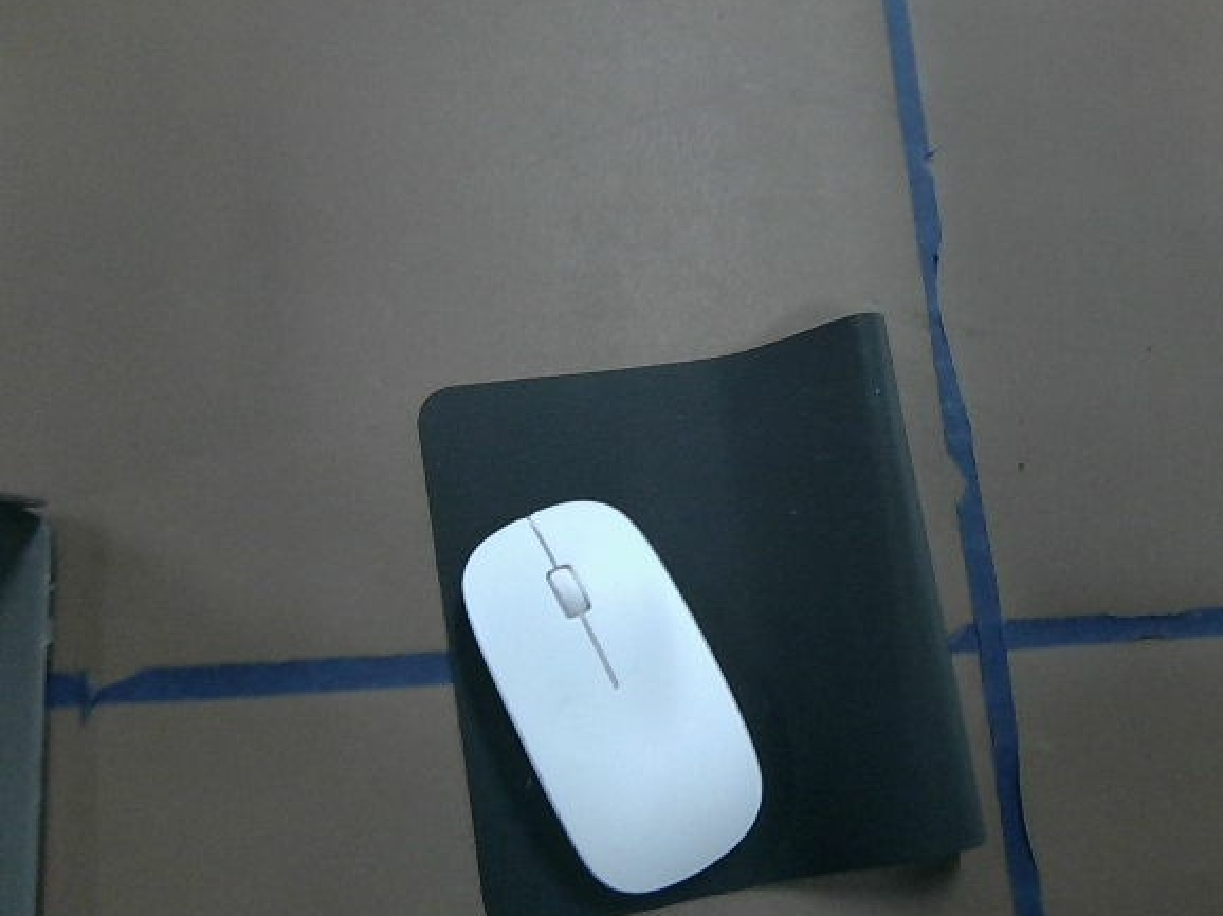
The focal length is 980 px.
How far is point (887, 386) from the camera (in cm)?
31.4
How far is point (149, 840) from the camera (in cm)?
26.3
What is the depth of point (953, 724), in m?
0.294
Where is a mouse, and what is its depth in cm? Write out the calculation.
Pixel: (608, 680)
Opposite edges: (525, 517), (701, 869)
Apparent span = √((701 − 525)² + (869 − 517)²) = 394 px
True span ≈ 11.1 cm
Distance = focal length × true span ÷ apparent span = 980 × 11.1 ÷ 394 = 27.6 cm
